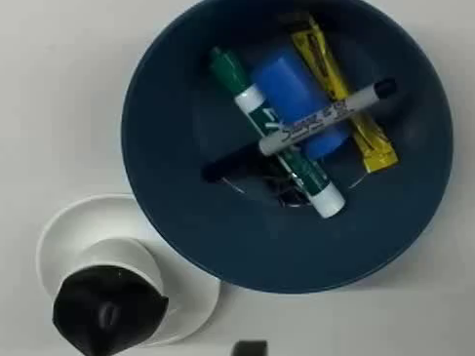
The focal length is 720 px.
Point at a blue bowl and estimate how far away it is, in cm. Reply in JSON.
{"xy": [274, 249], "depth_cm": 44.6}
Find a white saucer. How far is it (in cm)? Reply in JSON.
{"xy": [101, 217], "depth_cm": 45.6}
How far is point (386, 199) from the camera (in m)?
0.44
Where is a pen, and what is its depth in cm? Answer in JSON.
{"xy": [383, 88], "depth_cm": 37.9}
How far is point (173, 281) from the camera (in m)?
0.48
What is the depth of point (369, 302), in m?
0.52
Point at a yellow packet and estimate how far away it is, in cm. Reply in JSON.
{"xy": [375, 144], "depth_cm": 42.4}
